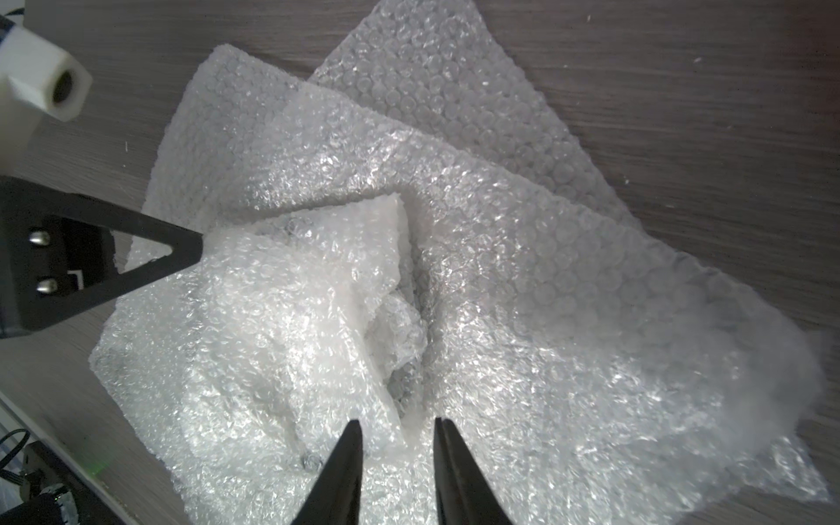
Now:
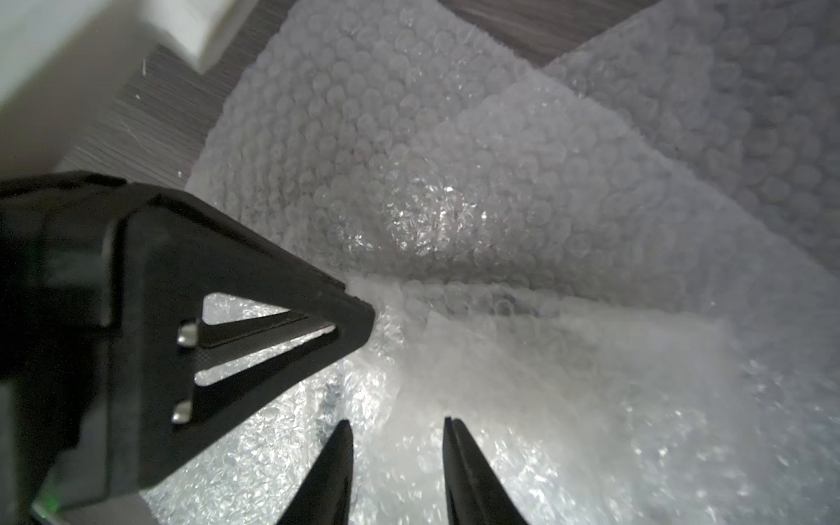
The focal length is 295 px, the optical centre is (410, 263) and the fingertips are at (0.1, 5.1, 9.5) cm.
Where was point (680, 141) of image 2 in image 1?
[388, 97]
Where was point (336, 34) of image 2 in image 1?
[205, 92]
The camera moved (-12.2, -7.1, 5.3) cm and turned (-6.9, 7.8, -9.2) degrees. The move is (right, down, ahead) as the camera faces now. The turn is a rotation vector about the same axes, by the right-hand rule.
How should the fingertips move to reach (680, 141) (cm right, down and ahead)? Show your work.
Match in image 1: (388, 97)
Lens distortion: small
Corrected for the turn = (388, 97) rotated by (6.9, -7.8, 9.2) degrees = (376, 39)
Parallax in x = 376 − 680 = -304 px
Pixels from centre = 376 − 410 = -34 px
Depth = (focal length × move right − pixels from centre × move ahead) / parallax = (295 × (-12.2) − (-34) × 5.3) / (-304) = (-3599 − (-180.2)) / (-304) = -3418.8 / (-304) = 11.2 cm
Right of the camera ≈ 10.3 cm
Down from the camera ≈ -4.3 cm
Offset = (right, down, depth) − fingertips = (10.3, -4.3, 11.2) − (0.1, 5.1, 9.5) = (10.2, -9.4, 1.7) cm
Between the fingers? no
